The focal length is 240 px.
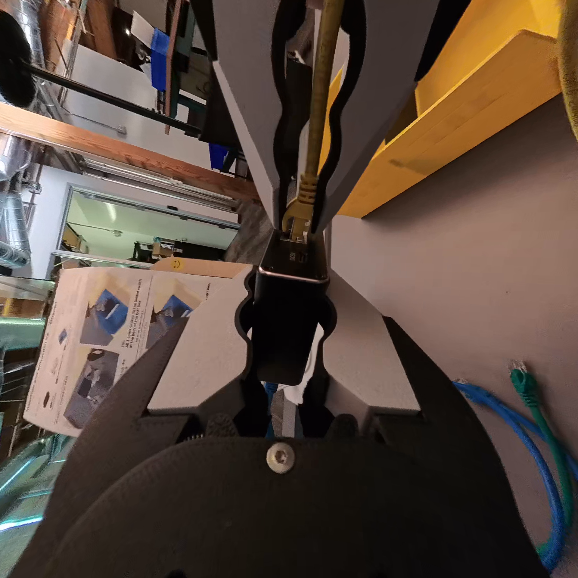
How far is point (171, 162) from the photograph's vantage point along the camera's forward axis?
266.1 centimetres

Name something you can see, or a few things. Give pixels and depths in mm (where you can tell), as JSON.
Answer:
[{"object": "green cord", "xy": [525, 391]}, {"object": "blue cord", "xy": [508, 415]}, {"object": "yellow cord", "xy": [322, 94]}, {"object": "black switch", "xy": [286, 328], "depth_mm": 100}, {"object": "yellow bin", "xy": [438, 141], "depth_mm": 271}, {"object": "grey table", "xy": [469, 281], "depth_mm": 275}]

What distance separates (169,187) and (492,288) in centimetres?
507.3

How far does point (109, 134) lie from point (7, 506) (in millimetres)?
6183

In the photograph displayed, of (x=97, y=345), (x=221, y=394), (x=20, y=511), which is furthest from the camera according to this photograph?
(x=20, y=511)

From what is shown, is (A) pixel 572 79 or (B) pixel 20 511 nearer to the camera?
(A) pixel 572 79

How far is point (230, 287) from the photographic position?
11.2 cm

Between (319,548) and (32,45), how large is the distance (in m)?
4.739

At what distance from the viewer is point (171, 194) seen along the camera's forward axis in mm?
4417

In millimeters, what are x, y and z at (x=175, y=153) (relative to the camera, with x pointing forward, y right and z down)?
(4594, -2159, -2569)

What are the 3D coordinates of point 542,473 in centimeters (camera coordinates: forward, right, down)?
(19.4, 20.3, 14.8)

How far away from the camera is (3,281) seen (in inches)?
83.33

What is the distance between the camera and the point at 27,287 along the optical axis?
244.8cm

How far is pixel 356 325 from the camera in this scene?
0.293 ft

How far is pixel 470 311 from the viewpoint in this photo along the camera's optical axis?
0.269 m

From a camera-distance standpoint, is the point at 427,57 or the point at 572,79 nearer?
the point at 427,57

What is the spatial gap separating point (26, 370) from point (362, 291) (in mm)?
6514

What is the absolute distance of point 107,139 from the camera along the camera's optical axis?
7.918 feet
